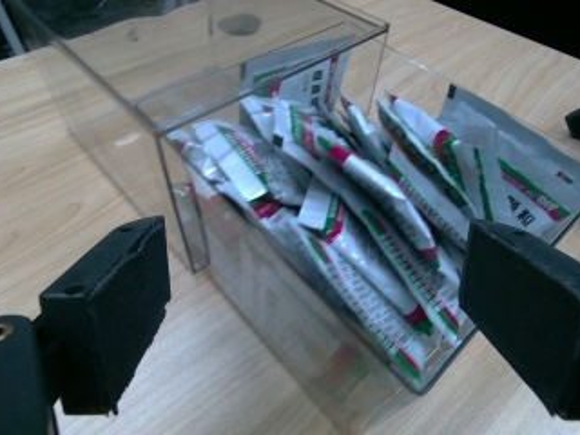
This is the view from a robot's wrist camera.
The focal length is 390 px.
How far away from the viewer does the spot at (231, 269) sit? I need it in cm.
The spot at (231, 269) sits about 19.5cm away.
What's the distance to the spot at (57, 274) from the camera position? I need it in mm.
Estimated at 237mm.
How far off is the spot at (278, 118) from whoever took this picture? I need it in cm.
17.1cm from the camera.
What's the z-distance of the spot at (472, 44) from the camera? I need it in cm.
Around 45.8cm.
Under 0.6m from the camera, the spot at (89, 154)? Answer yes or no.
yes
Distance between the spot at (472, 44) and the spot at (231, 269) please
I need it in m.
Around 0.420m, point to point.
